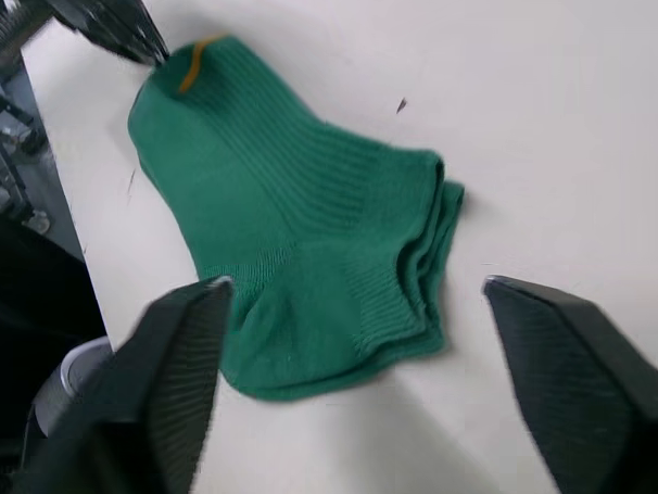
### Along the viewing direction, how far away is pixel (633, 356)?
Somewhere near 6.4 cm.

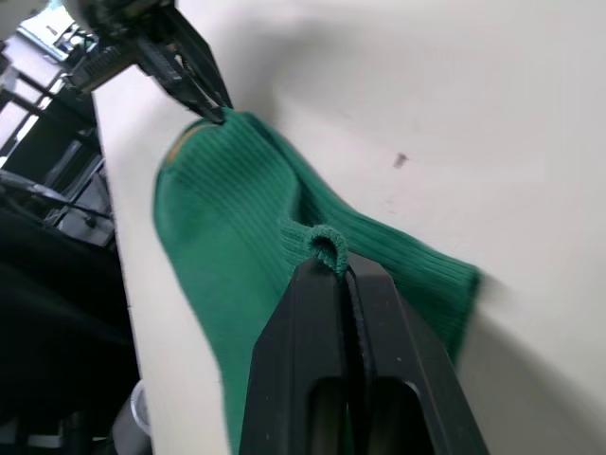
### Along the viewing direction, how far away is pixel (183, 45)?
Somewhere near 19.7 cm.

